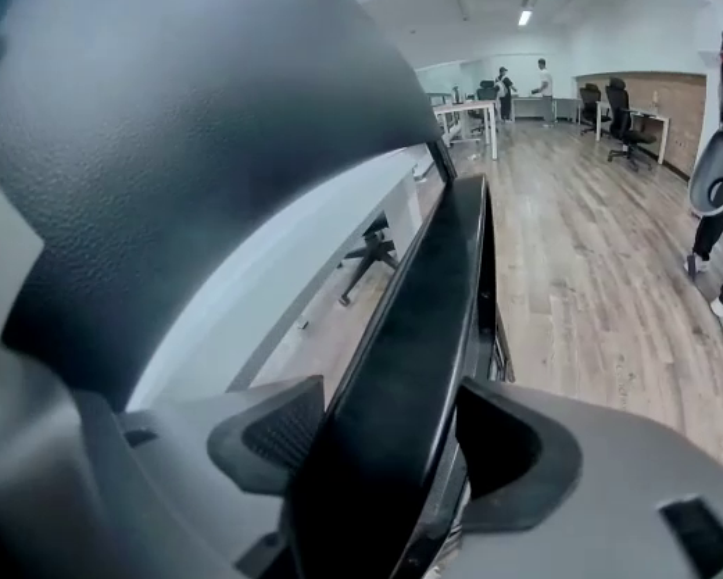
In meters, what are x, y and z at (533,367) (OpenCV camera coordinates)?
(0.619, 0.299, 0.599)

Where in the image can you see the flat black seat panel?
(419, 343)

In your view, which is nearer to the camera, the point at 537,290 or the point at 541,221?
the point at 537,290

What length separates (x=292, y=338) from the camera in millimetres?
1192

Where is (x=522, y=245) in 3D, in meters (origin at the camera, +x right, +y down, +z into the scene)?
(0.954, -0.257, 1.017)

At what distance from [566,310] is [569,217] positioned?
3.010ft

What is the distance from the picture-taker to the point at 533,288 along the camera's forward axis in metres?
0.809

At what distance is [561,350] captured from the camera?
1.908 feet

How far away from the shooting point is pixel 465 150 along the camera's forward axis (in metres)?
2.751

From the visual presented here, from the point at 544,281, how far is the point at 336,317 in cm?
112.5

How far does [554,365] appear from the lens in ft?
1.841

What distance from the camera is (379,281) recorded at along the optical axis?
4.199 ft

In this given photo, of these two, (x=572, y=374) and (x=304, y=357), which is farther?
(x=304, y=357)

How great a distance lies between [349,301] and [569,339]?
3.620 feet

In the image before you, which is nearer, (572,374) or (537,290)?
(572,374)

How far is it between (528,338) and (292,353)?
1137mm

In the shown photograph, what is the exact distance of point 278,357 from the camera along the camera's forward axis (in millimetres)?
1125

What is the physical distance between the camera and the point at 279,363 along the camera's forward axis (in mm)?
1096
